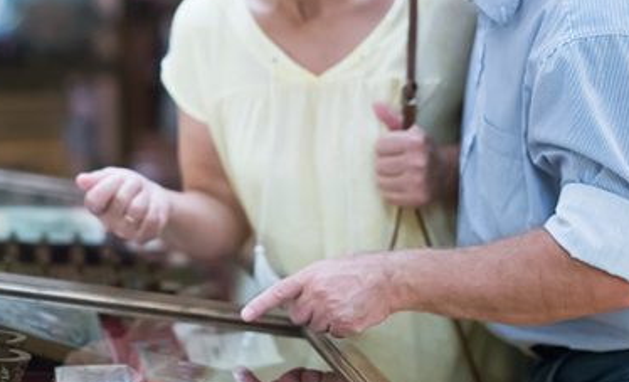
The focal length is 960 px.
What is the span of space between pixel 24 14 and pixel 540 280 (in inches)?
178

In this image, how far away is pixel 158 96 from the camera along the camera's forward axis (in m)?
7.71

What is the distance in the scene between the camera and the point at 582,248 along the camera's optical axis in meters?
1.11

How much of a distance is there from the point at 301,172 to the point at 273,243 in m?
0.14

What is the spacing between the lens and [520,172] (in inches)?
50.5

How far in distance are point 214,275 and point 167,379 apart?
2.20 ft

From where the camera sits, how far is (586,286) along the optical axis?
1.14 metres

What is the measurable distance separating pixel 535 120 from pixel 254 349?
0.46m

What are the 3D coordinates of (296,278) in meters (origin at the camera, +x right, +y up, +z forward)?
(-0.02, -0.11, 1.26)

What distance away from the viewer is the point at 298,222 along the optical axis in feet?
5.22

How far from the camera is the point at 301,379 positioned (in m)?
1.19

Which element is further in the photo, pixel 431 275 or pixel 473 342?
pixel 473 342

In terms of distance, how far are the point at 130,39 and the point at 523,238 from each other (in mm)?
3902

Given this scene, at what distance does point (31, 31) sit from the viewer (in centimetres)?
513

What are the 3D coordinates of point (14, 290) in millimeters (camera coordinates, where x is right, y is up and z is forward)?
(-395, -131, 1248)

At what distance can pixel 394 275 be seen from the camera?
122cm

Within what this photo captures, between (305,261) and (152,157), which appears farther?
(152,157)

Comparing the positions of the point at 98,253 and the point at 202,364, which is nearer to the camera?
the point at 202,364

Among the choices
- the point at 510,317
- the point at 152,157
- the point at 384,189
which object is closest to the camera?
the point at 510,317

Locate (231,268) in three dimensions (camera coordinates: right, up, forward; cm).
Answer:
(-16, -15, 188)

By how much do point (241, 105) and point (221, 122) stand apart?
0.06 m

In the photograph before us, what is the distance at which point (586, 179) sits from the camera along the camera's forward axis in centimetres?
113

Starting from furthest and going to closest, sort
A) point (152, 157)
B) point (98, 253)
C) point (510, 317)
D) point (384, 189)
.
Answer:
point (152, 157)
point (98, 253)
point (384, 189)
point (510, 317)
